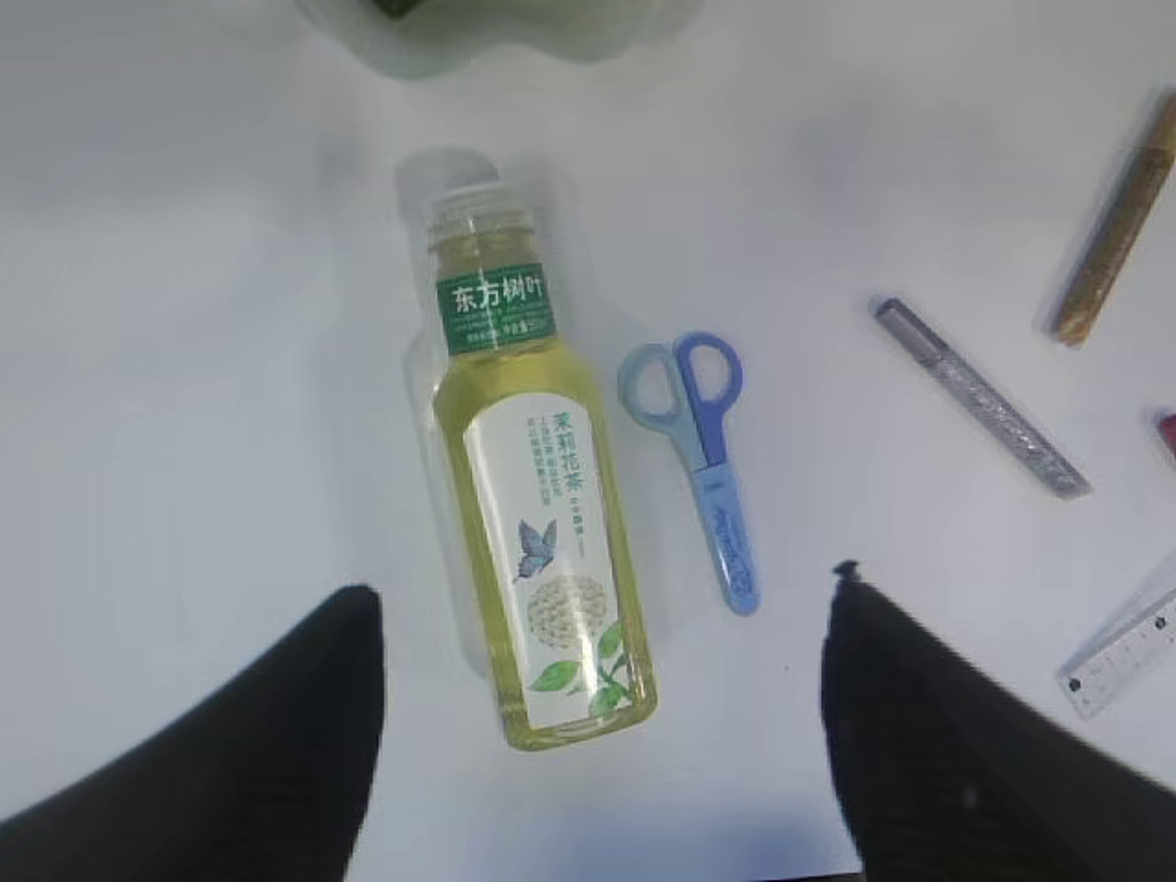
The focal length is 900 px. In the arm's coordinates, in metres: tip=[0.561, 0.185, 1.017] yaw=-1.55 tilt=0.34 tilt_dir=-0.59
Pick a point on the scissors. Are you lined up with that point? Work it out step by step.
Scissors: at (691, 423)
Going straight down, the gripper lands at: (484, 451)
Gap right in the picture ≈ 0.092 m
Gap up in the picture ≈ 0.003 m
Picture right, in the arm's axes = (cos(yaw), sin(yaw)) = (cos(-1.55), sin(-1.55)) = (0.021, -1.000)
Picture up, in the arm's axes = (-sin(yaw), cos(yaw)) = (1.000, 0.021)
Move = gap right × picture right + gap up × picture up = 0.092 × (0.021, -1.000) + 0.003 × (1.000, 0.021) = (0.005, -0.092) m
Goal = tip + move = (0.561, 0.185) + (0.005, -0.092) = (0.566, 0.093) m
Length of the move = √(0.005² + (-0.092)²) = 0.092 m
Lined up (within 0.02 m)? 0.092 ≥ 0.02, so no
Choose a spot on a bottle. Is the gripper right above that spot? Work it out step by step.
Bottle: at (517, 403)
Going straight down, the gripper lands at: (484, 451)
Gap right in the picture ≈ 0.011 m
Gap up in the picture ≈ 0.017 m
Picture right, in the arm's axes = (cos(yaw), sin(yaw)) = (cos(-1.55), sin(-1.55)) = (0.021, -1.000)
Picture up, in the arm's axes = (-sin(yaw), cos(yaw)) = (1.000, 0.021)
Move = gap right × picture right + gap up × picture up = 0.011 × (0.021, -1.000) + 0.017 × (1.000, 0.021) = (0.017, -0.011) m
Goal = tip + move = (0.561, 0.185) + (0.017, -0.011) = (0.578, 0.174) m
Length of the move = √(0.017² + (-0.011)²) = 0.02025 m
Lined up (within 0.02 m)? 0.02025 ≥ 0.02, so no
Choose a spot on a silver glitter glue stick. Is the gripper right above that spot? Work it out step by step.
Silver glitter glue stick: at (908, 329)
Going straight down, the gripper lands at: (484, 451)
Gap right in the picture ≈ 0.188 m
Gap up in the picture ≈ 0.043 m
Picture right, in the arm's axes = (cos(yaw), sin(yaw)) = (cos(-1.55), sin(-1.55)) = (0.021, -1.000)
Picture up, in the arm's axes = (-sin(yaw), cos(yaw)) = (1.000, 0.021)
Move = gap right × picture right + gap up × picture up = 0.188 × (0.021, -1.000) + 0.043 × (1.000, 0.021) = (0.047, -0.187) m
Goal = tip + move = (0.561, 0.185) + (0.047, -0.187) = (0.608, -0.002) m
Length of the move = √(0.047² + (-0.187)²) = 0.193 m
Lined up (within 0.02 m)? 0.193 ≥ 0.02, so no
